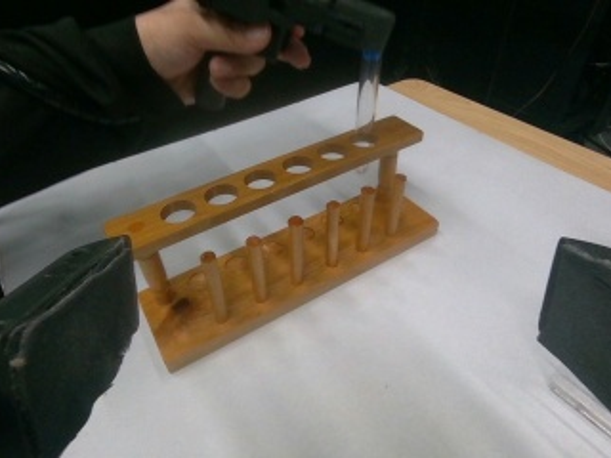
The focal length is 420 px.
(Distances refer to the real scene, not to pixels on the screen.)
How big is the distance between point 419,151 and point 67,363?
1.453 ft

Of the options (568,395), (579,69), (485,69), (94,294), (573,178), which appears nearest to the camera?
(94,294)

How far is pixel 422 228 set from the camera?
0.347 m

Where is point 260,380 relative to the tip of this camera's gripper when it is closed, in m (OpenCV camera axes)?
(-0.035, 0.090, 0.151)

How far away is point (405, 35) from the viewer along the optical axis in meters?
1.492

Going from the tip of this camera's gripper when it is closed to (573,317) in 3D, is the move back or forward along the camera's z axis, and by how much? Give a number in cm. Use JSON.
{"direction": "back", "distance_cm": 3.4}

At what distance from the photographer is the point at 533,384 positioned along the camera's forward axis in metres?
0.257

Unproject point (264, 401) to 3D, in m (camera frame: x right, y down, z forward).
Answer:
(-0.025, 0.106, 0.253)

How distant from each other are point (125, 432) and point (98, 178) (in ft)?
0.960

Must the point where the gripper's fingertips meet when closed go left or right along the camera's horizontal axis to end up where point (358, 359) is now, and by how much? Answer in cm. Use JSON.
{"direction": "right", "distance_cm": 2.8}

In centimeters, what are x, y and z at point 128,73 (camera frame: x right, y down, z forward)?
(-12.9, -11.4, 29.9)

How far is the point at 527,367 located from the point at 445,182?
7.99 inches

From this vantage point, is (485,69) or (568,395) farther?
(485,69)

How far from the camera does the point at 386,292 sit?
31.4 centimetres

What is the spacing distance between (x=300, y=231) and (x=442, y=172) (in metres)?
0.225

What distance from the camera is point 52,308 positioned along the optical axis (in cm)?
6.0

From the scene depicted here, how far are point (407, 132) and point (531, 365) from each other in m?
0.184

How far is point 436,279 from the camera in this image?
323mm

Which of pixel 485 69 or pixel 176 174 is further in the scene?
pixel 485 69

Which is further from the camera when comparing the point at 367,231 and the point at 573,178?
the point at 573,178

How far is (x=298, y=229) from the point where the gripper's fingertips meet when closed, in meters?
0.155

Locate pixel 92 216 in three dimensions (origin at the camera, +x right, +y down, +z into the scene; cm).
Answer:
(-20.6, -1.2, 39.6)

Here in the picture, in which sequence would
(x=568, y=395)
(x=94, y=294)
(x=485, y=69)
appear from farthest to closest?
(x=485, y=69) → (x=568, y=395) → (x=94, y=294)

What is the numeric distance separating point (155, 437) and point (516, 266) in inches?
11.22

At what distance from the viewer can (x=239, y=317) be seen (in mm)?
283

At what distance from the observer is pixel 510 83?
56.71 inches

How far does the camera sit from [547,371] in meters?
0.263
